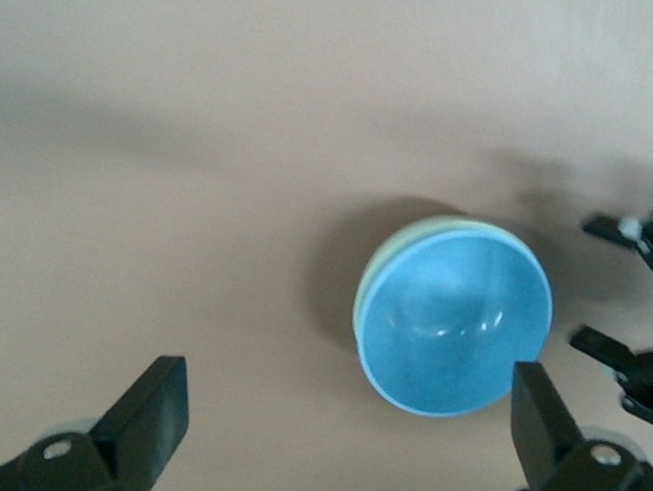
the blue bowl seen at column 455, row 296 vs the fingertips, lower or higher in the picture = higher
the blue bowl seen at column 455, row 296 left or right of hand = right
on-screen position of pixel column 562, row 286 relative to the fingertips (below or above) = above
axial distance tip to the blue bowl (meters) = 0.240
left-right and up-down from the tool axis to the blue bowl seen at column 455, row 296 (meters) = right: 0.062, down: 0.043
